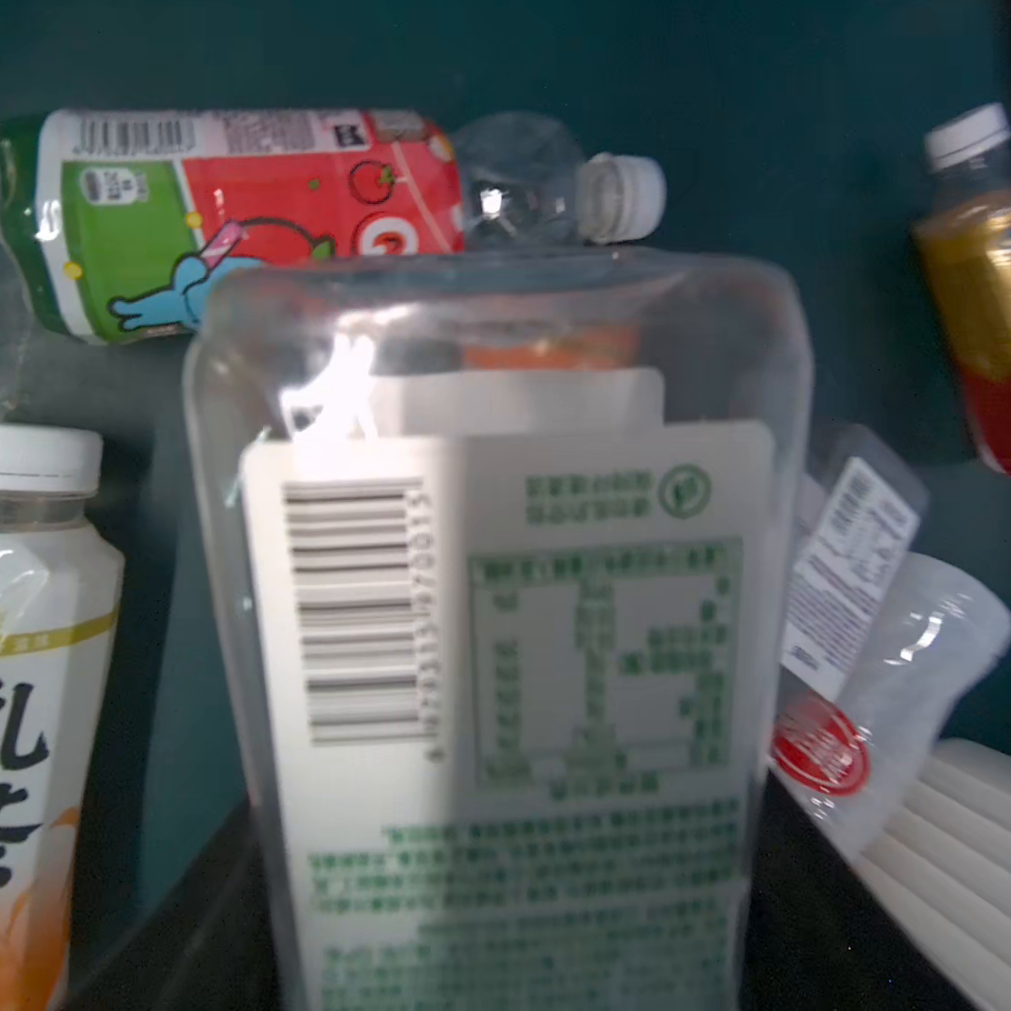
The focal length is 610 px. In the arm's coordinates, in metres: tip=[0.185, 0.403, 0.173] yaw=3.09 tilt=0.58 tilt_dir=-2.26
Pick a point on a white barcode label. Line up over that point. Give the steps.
White barcode label: at (855, 546)
Where the gripper would land: (347, 560)
Error right in the image ≈ 0.217 m
Error up in the image ≈ -0.002 m
Image right, in the arm's axes = (cos(yaw), sin(yaw)) = (cos(3.09), sin(3.09)) = (-0.999, 0.052)
Image up, in the arm's axes = (-sin(yaw), cos(yaw)) = (-0.052, -0.999)
Move = error right × image right + error up × image up = 0.217 × (-0.999, 0.052) + (-0.002) × (-0.052, -0.999) = (-0.217, 0.013) m
New position = tip + move = (0.185, 0.403) + (-0.217, 0.013) = (-0.032, 0.416) m
Length of the move = √((-0.217)² + 0.013²) = 0.217 m
Lined up before the move (within 0.02 m)? 0.217 ≥ 0.02, so no
